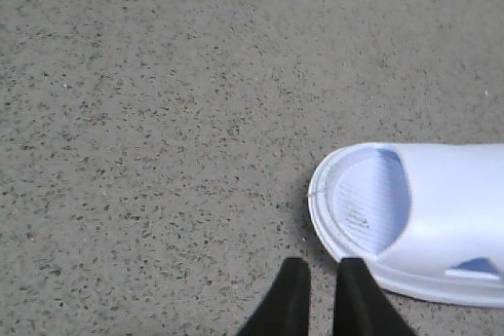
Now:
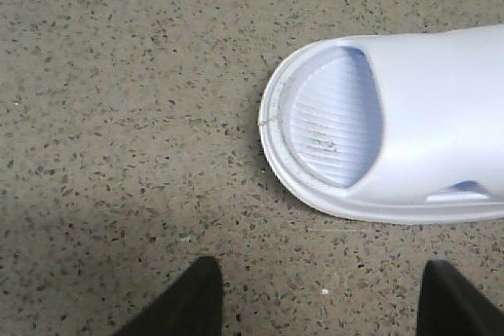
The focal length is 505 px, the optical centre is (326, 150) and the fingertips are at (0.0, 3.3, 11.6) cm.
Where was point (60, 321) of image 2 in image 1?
out of view
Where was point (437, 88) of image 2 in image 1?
[456, 182]
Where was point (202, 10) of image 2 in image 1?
[268, 116]
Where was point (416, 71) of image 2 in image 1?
[438, 167]
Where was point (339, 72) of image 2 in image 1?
[373, 169]
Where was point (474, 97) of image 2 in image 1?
[487, 190]
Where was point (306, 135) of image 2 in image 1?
[345, 210]
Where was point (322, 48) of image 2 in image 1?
[362, 147]
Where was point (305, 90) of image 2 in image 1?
[346, 176]
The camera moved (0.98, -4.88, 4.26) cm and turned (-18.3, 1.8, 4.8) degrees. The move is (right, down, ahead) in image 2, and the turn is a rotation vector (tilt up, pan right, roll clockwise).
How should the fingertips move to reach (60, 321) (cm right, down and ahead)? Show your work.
Same point in image 1: out of view, so can't triangulate
Estimated depth ~ 19.2 cm
Right of the camera ~ -10.0 cm
Down from the camera ~ 6.4 cm
From the fingertips = (right, down, depth) - fingertips = (-10.0, 6.4, 19.2) - (0.0, 3.3, 11.6) = (-10.0, 3.1, 7.6) cm
Between the fingers? no
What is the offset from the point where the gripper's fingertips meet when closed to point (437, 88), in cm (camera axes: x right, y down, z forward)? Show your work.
Same point in image 1: (456, 182)
Lens distortion: small
Without the rotation = (456, 182) rotated by (18.3, -1.8, -4.8) degrees = (439, 7)
Disparity in y = 7 - 88 = -81 px
Pixels from centre = 7 - 150 = -143 px
Depth = (focal length * move down - pixels from centre * move ahead) / disparity = (505 * (-4.88) - (-143) * 4.26) / (-81) = (-2464.4 - (-609.18)) / (-81) = -1855.22 / (-81) = 22.9 cm
Right of the camera = (x - centre x) * depth / focal length = (437 - 326) * 22.9 / 505 = 5.0 cm
Down from the camera = (y - centre y) * depth / focal length = (88 - 150) * 22.9 / 505 = -2.8 cm
From the fingertips = (right, down, depth) - fingertips = (5.0, -2.8, 22.9) - (0.0, 3.3, 11.6) = (5.0, -6.1, 11.3) cm
Between the fingers? no
